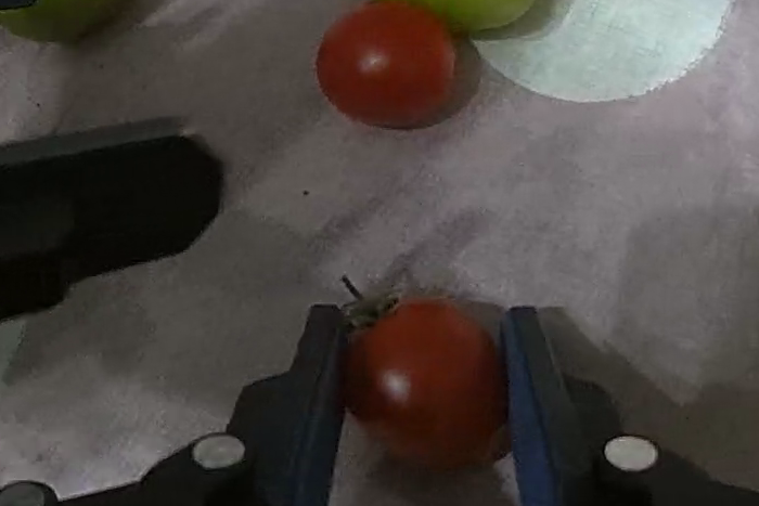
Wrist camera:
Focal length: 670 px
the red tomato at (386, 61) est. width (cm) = 3.0
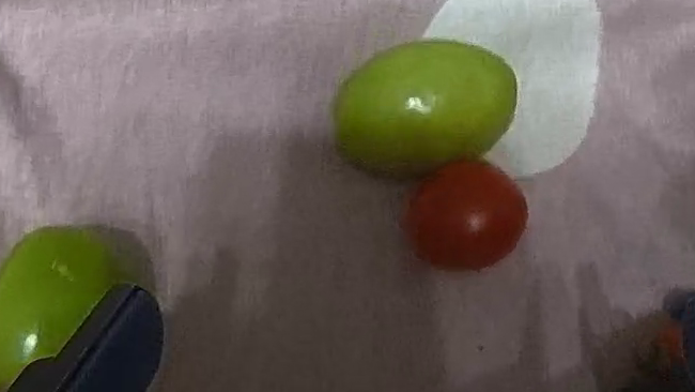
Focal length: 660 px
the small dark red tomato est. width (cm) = 3.0
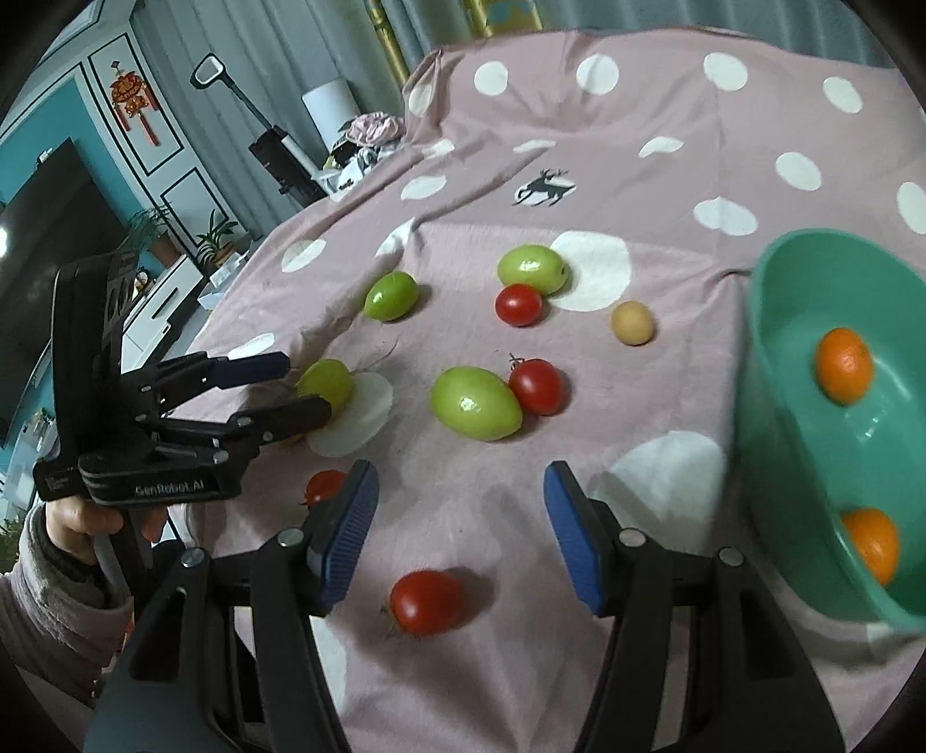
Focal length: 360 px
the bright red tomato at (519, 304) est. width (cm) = 3.1
